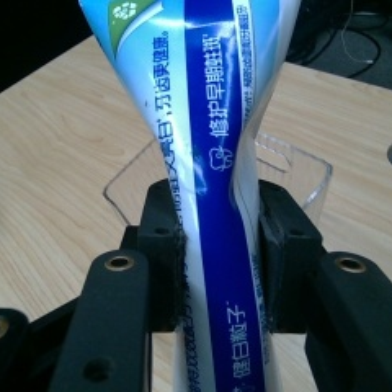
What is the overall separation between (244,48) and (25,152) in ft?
1.402

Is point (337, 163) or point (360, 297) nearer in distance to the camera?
point (360, 297)

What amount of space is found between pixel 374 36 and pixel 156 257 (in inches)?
74.74

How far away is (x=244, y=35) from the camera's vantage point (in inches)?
2.96

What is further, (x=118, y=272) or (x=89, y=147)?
(x=89, y=147)

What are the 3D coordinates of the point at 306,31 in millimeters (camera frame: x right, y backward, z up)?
(496, -1609, 741)

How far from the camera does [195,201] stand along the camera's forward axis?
3.11 inches

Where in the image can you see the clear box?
(293, 167)

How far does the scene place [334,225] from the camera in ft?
0.982

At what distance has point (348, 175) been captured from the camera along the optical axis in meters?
0.330

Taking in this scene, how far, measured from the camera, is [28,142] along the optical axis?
1.476 ft

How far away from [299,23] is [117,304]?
5.764ft

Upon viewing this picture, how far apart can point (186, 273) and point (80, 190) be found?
32.3cm

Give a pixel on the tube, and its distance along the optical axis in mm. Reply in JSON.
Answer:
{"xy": [216, 147], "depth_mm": 78}

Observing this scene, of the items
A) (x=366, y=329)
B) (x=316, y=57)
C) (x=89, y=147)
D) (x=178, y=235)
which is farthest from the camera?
(x=316, y=57)

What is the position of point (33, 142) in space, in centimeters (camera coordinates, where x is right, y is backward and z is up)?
(-20.8, -44.8, 6.8)

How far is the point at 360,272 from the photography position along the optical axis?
0.233 feet

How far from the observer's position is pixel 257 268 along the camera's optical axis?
0.082 m

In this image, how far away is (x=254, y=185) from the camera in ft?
0.280
